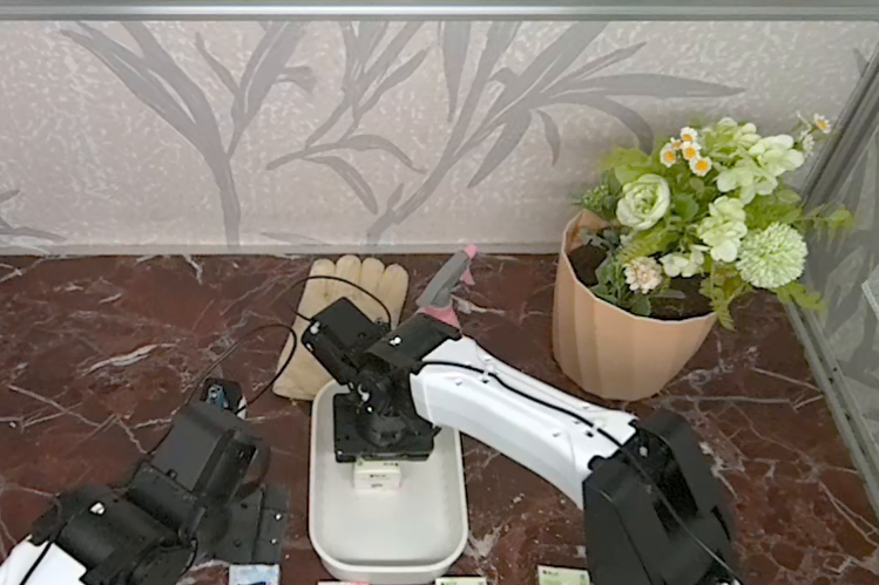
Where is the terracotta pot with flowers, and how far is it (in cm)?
(675, 235), 87.5 cm
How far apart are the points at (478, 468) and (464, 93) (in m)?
0.463
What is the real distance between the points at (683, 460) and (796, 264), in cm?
36.2
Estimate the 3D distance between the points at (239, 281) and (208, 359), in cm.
14.1
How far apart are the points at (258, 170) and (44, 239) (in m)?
0.342
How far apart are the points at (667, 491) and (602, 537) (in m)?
0.081
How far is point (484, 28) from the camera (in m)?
1.012
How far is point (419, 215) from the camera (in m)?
1.227
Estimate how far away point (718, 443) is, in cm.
103.1
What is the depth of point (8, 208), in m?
1.216
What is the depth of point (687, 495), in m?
0.586
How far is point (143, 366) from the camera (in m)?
1.109
